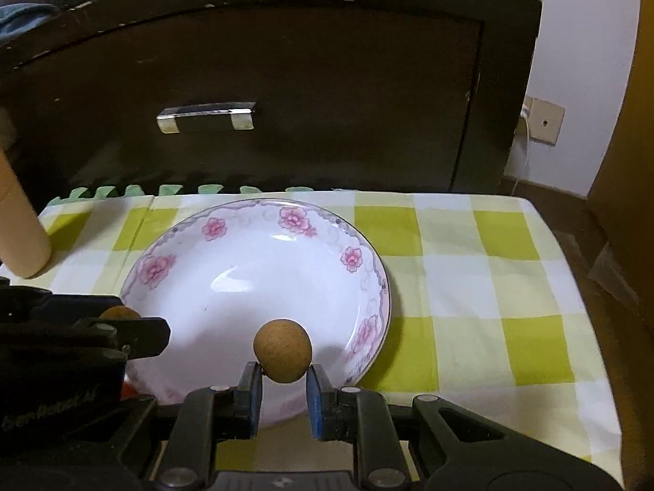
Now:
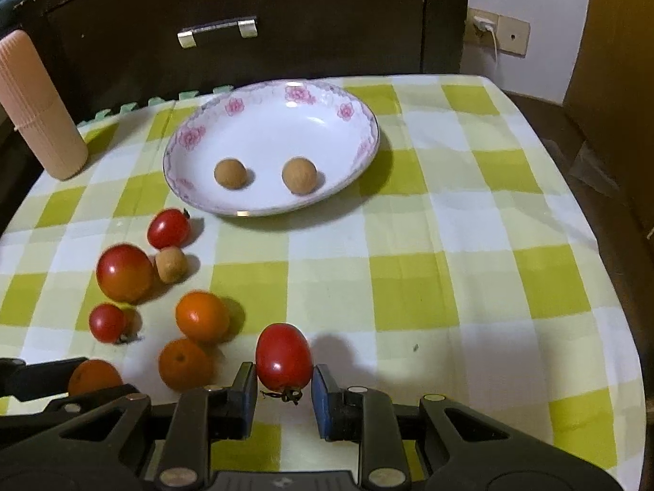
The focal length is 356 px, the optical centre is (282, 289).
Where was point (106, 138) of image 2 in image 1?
[74, 231]
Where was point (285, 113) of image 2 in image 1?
[277, 246]
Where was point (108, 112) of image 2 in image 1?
[84, 191]
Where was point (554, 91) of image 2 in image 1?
[580, 183]
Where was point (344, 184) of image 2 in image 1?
hidden
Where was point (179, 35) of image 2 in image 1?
[159, 118]
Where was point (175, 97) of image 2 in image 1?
[155, 191]
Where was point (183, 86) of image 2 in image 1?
[169, 172]
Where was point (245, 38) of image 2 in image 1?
[238, 130]
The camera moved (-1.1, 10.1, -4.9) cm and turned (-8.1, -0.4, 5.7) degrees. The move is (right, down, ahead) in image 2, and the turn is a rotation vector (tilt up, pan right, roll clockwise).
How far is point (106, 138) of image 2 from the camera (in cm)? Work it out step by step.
In image 1: (74, 231)
Lens distortion: too large to triangulate
Depth by eye ≈ 37.5 cm
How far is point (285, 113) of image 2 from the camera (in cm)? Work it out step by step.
In image 1: (277, 246)
Lens distortion: too large to triangulate
Depth by eye ≈ 32.0 cm
